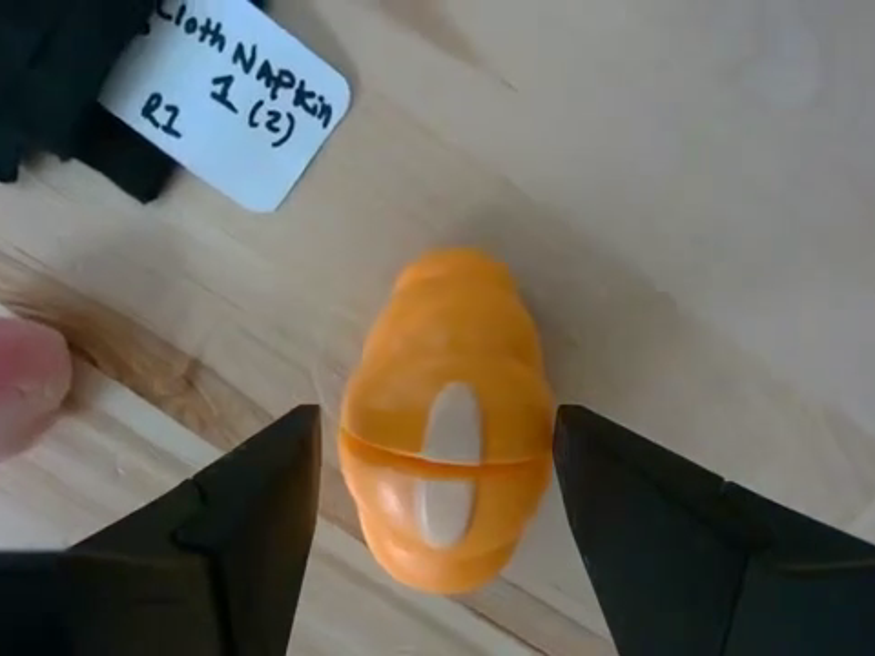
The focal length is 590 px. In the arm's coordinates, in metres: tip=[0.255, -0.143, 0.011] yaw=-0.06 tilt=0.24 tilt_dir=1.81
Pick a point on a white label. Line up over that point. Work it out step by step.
White label: pixel (243, 113)
Going straight down, the gripper lands at: (450, 436)
Gap right in the picture ≈ -0.045 m
Gap up in the picture ≈ 0.064 m
Picture right, in the arm's axes = (cos(yaw), sin(yaw)) = (cos(-0.06), sin(-0.06)) = (0.998, -0.060)
Picture up, in the arm's axes = (-sin(yaw), cos(yaw)) = (0.060, 0.998)
Move = gap right · picture right + gap up · picture up = -0.045 · (0.998, -0.060) + 0.064 · (0.060, 0.998) = (-0.041, 0.067) m
Target = tip + move = (0.255, -0.143) + (-0.041, 0.067) = (0.214, -0.076) m
Length of the move = √((-0.041)² + 0.067²) = 0.079 m
Lined up to begin with (within 0.02 m)? 0.079 ≥ 0.02, so no
